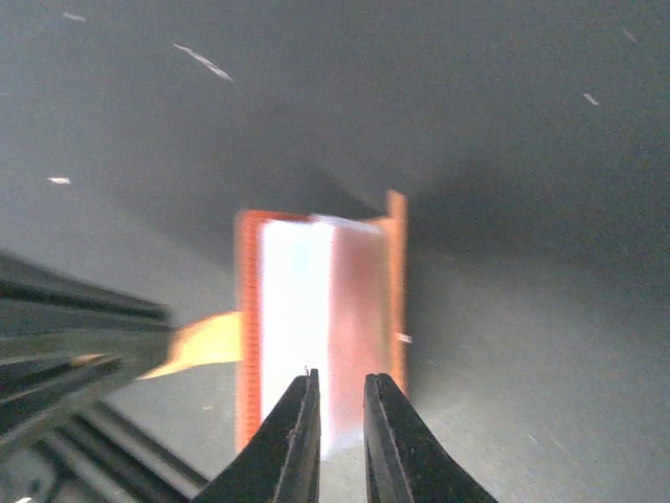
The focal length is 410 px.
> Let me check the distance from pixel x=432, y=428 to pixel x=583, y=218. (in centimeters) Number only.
12.2
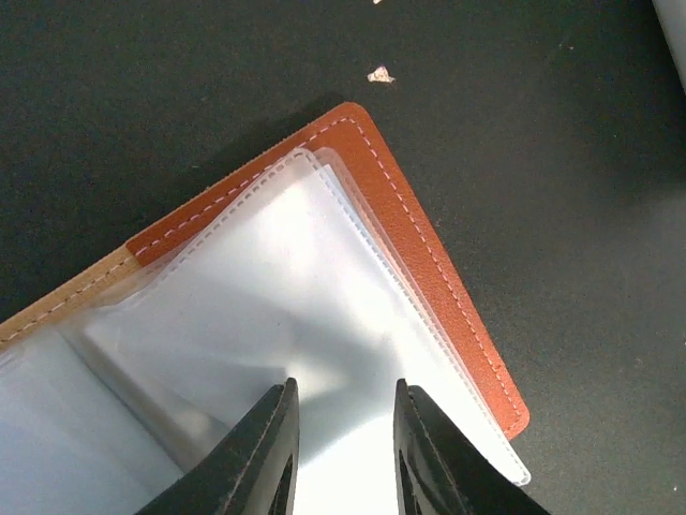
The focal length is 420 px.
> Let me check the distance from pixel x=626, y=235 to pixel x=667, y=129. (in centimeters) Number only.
4.1
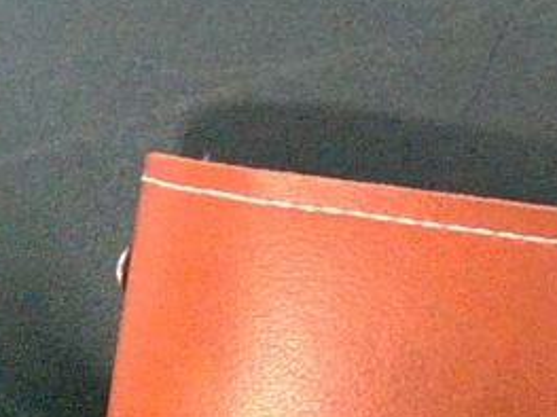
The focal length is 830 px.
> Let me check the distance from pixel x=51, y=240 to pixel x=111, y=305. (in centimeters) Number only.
1.3
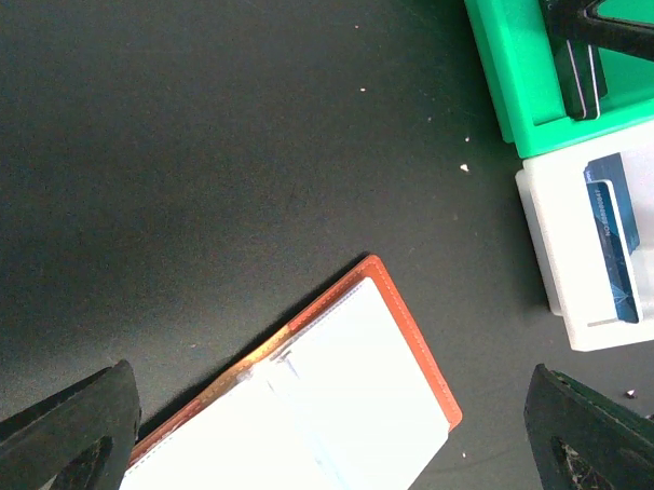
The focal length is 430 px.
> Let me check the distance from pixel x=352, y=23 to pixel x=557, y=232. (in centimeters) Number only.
15.7
